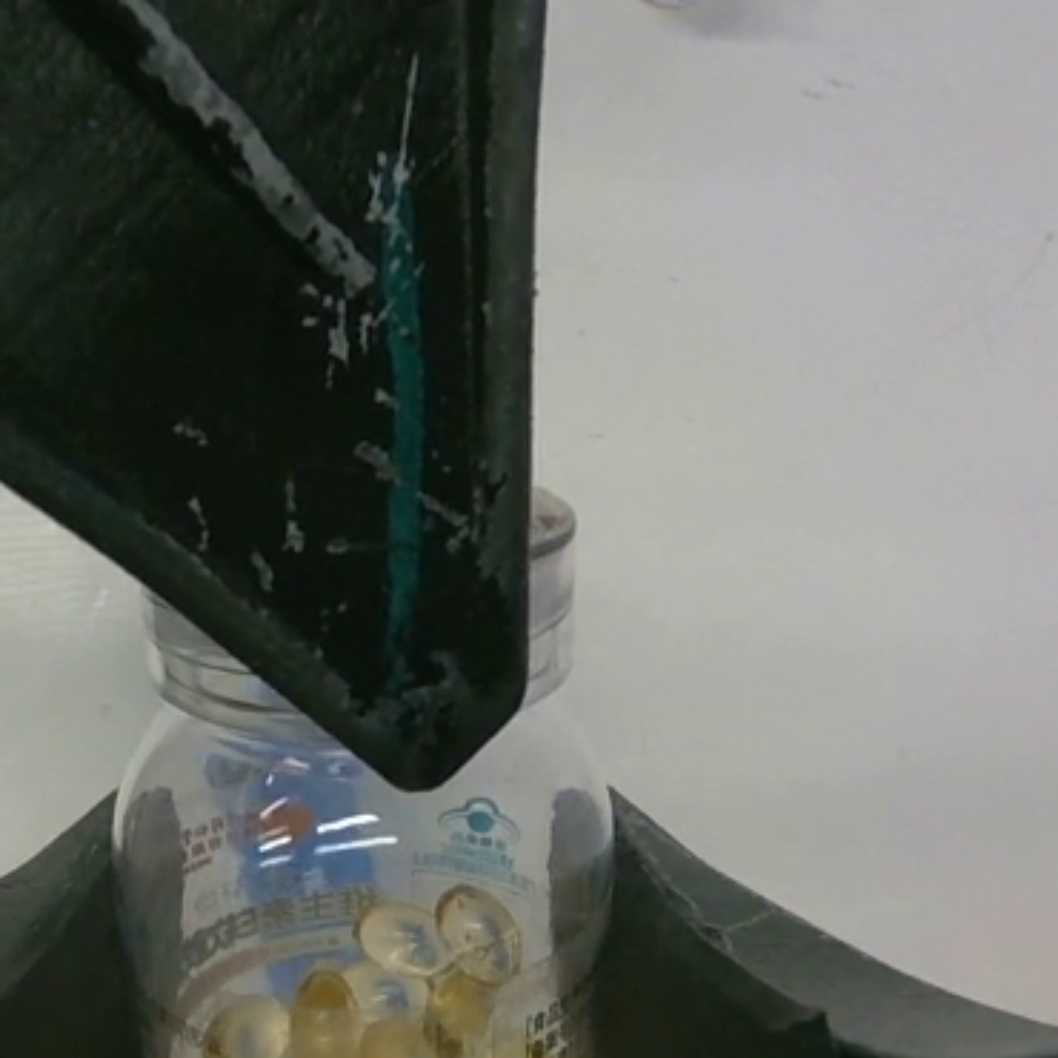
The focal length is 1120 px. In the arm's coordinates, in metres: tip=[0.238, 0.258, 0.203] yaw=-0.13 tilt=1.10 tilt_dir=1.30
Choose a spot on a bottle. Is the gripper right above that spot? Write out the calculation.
Bottle: pixel (364, 953)
Going straight down, the gripper lands at: (372, 795)
Error right in the image: about -0.014 m
Error up in the image: about -0.018 m
Image right, in the arm's axes = (cos(yaw), sin(yaw)) = (cos(-0.13), sin(-0.13)) = (0.992, -0.130)
Image up, in the arm's axes = (-sin(yaw), cos(yaw)) = (0.130, 0.992)
Move = error right * image right + error up * image up = -0.014 * (0.992, -0.130) + (-0.018) * (0.130, 0.992) = (-0.016, -0.016) m
New position = tip + move = (0.238, 0.258) + (-0.016, -0.016) = (0.222, 0.242) m
Distance to move = sqrt((-0.016)^2 + (-0.016)^2) = 0.023 m
Lined up (within 0.02 m)? 0.023 >= 0.02, so no
